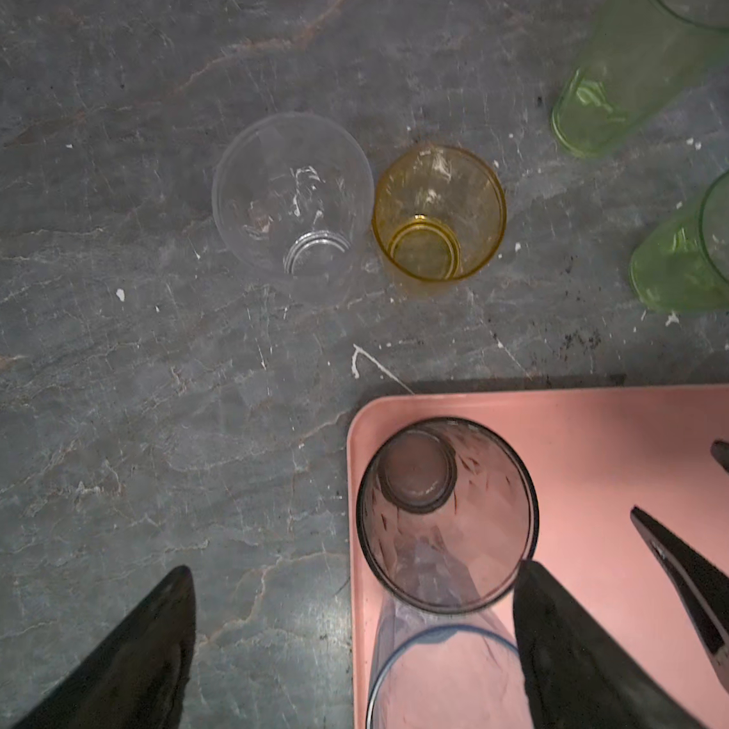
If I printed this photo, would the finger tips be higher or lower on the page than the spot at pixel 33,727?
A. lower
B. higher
B. higher
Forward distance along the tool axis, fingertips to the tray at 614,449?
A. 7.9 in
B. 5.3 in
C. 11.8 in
A. 7.9 in
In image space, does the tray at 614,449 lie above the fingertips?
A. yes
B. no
A. yes
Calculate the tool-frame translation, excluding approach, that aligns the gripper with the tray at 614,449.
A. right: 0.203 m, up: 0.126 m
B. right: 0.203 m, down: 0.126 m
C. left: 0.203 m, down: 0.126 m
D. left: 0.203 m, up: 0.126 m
B. right: 0.203 m, down: 0.126 m
